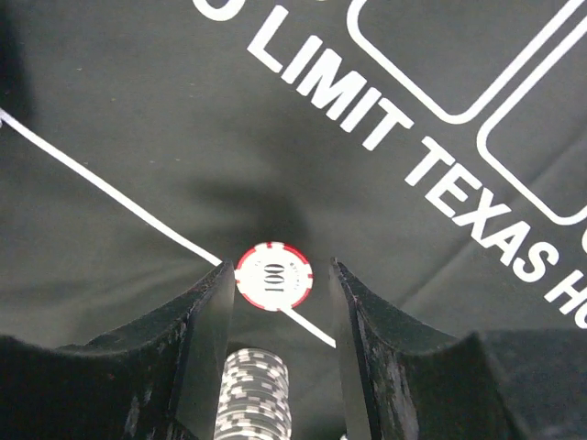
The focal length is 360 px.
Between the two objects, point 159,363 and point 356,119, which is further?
point 356,119

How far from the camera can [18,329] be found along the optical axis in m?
0.21

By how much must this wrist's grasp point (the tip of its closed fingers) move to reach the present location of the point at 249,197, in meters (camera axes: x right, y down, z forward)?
(-0.017, -0.032, 0.029)

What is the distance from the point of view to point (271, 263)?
18.8 centimetres

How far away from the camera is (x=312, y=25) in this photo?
0.15 meters

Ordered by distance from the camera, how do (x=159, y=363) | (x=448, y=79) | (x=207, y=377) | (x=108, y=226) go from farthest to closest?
(x=108, y=226) → (x=448, y=79) → (x=207, y=377) → (x=159, y=363)

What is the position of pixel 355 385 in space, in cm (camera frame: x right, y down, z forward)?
(1.4, 3.9, 8.6)

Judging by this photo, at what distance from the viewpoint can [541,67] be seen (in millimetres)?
153

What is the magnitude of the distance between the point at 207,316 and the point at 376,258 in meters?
0.11

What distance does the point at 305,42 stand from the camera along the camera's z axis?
152 mm

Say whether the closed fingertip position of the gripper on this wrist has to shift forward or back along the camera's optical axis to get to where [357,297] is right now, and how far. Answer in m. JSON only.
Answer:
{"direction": "back", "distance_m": 0.047}

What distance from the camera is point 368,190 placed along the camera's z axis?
17.5 centimetres

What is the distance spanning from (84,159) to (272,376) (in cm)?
14.8

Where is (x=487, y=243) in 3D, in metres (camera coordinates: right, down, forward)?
(0.098, 0.011, 0.183)

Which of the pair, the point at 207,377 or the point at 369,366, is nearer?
the point at 369,366

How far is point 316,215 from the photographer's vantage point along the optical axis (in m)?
0.18

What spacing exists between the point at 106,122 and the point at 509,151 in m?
0.19

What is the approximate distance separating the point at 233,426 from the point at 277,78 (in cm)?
15.9

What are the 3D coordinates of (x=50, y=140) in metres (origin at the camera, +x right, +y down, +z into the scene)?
(-0.117, -0.039, 0.170)

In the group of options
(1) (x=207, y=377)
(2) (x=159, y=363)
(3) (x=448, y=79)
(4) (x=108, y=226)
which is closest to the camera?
(2) (x=159, y=363)

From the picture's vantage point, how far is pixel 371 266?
0.19 meters

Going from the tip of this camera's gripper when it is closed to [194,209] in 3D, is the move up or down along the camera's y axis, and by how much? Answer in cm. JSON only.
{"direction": "up", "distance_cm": 2.6}

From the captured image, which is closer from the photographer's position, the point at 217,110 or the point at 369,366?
the point at 369,366

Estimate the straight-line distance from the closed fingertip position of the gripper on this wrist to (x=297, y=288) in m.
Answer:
0.05

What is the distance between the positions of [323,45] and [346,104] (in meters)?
0.03

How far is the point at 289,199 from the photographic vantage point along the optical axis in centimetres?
17.7

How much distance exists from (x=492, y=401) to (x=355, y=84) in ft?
0.48
